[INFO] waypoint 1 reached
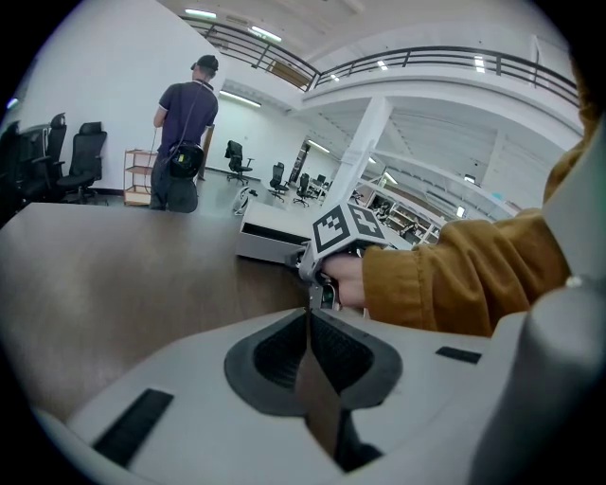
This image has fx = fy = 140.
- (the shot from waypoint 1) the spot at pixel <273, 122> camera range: 3.7 meters.
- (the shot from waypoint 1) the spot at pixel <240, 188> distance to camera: 3.4 meters.
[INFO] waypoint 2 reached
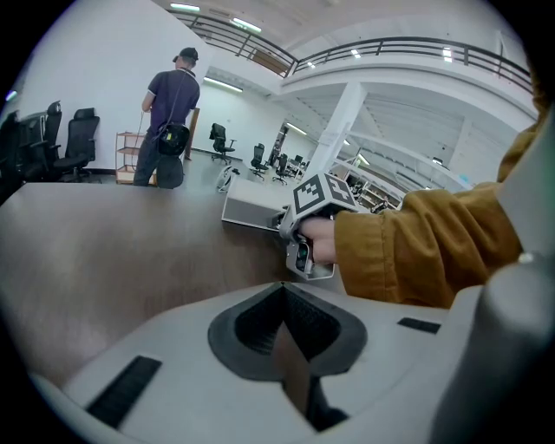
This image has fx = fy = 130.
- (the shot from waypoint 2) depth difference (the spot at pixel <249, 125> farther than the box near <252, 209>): 3.6 meters.
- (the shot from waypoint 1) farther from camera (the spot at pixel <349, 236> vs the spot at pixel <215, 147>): The spot at pixel <215, 147>.
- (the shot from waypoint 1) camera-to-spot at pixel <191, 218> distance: 0.4 meters.
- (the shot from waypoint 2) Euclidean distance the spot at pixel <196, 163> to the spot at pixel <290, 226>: 3.6 meters.
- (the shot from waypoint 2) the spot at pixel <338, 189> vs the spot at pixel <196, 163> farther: The spot at pixel <196, 163>.
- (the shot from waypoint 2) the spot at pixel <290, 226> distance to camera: 0.2 meters.
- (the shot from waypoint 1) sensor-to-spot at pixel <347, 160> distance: 1.8 meters.
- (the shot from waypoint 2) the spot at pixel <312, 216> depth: 0.2 meters.
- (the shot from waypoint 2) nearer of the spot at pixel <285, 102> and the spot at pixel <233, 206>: The spot at pixel <233, 206>.
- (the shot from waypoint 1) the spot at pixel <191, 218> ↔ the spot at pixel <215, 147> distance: 4.6 meters.
